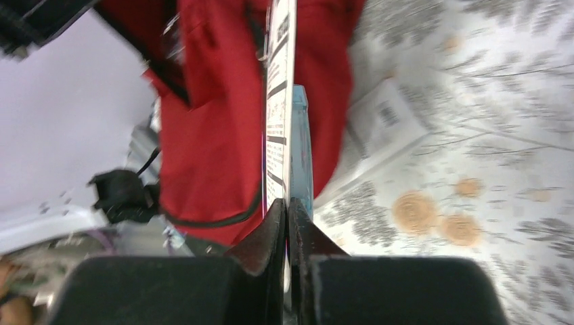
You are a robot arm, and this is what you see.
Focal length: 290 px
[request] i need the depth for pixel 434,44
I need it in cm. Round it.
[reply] 28 cm.
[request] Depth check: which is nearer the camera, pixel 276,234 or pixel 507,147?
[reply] Pixel 276,234.
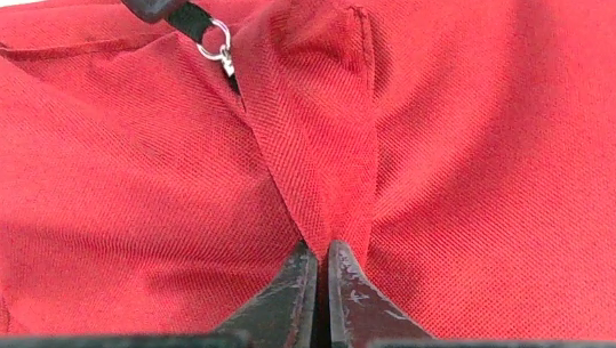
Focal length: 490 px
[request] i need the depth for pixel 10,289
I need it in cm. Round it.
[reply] 20 cm.
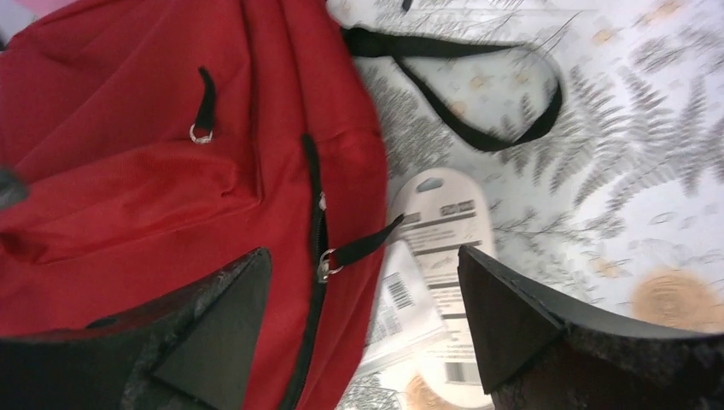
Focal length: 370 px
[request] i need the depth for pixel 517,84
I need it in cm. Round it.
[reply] 27 cm.
